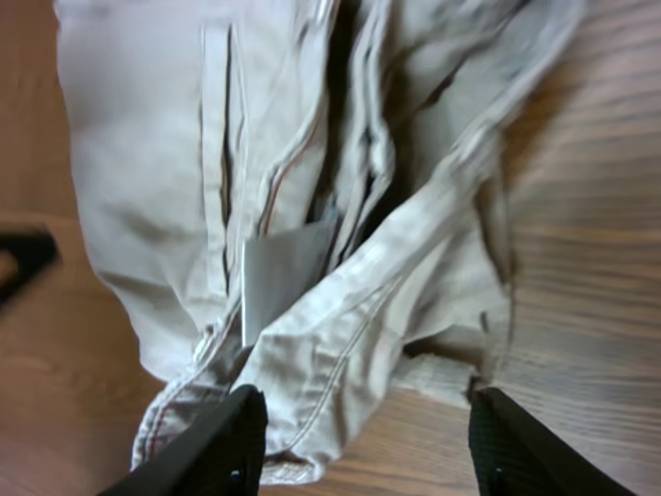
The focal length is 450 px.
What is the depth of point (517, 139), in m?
0.22
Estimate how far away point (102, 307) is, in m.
0.40
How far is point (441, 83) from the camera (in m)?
0.21
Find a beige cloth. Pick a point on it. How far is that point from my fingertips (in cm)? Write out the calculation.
Where the fingertips would meet: pixel (365, 410), depth ≈ 9.5 cm
Beige cloth: pixel (215, 146), depth ≈ 22.7 cm
Ahead = object depth - fingertip depth = 22.7 - 9.5 = 13.2 cm
Right of the fingertips ≈ -7.7 cm
Down from the fingertips ≈ -8.5 cm
Straight-line distance = √(ahead² + right² + down²) = √(13.2² + (-7.7)² + (-8.5)²) = 17.5 cm
